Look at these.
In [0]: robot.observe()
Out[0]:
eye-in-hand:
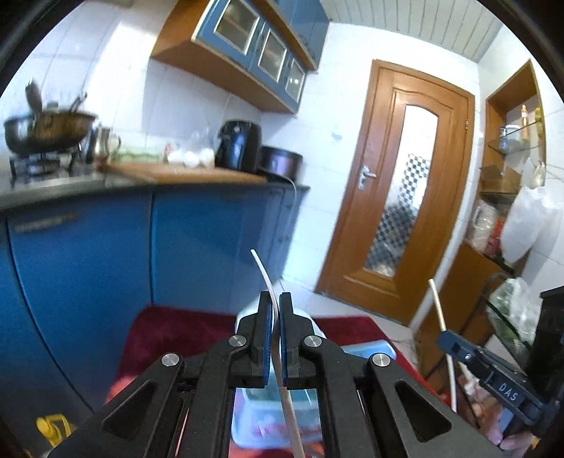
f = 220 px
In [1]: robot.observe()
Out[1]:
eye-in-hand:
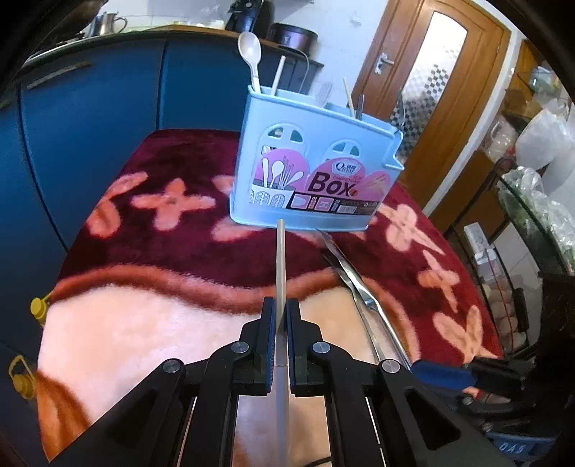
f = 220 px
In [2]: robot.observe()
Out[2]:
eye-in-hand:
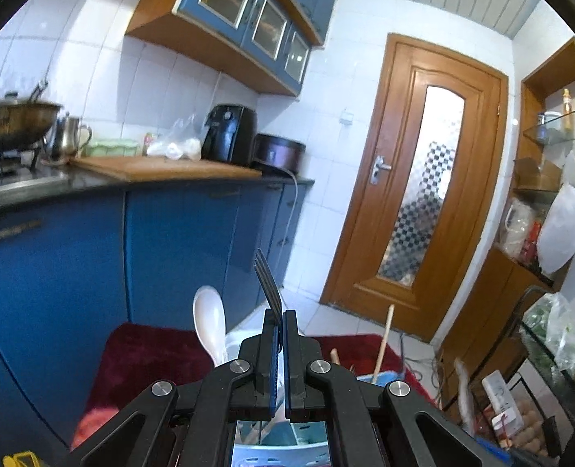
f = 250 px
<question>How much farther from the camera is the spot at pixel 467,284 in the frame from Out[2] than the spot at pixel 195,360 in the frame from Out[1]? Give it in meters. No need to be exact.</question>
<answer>1.14 meters</answer>
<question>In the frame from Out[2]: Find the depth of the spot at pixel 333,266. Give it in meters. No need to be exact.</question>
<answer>about 1.62 meters</answer>
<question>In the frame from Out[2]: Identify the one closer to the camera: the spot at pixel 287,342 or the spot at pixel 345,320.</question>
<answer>the spot at pixel 287,342</answer>
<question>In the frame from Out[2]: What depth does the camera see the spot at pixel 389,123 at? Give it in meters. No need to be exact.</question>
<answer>about 1.33 meters</answer>
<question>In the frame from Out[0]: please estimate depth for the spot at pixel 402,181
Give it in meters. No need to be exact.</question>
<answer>about 1.29 meters</answer>
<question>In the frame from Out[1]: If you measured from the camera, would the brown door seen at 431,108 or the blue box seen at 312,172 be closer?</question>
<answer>the blue box</answer>
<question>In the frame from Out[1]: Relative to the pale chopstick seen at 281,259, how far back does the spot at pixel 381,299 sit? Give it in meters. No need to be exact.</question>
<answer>about 0.07 meters</answer>
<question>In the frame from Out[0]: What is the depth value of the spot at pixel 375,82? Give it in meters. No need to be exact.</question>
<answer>about 1.16 meters</answer>
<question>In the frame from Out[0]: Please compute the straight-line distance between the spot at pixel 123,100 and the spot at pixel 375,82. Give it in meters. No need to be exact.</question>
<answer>about 1.59 meters</answer>
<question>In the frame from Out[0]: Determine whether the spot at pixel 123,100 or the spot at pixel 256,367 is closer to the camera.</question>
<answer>the spot at pixel 256,367</answer>
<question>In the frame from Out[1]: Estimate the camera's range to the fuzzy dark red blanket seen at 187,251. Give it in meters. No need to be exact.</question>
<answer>about 0.19 meters</answer>
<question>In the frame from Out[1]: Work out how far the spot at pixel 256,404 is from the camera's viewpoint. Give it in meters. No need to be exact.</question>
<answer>about 0.12 meters</answer>
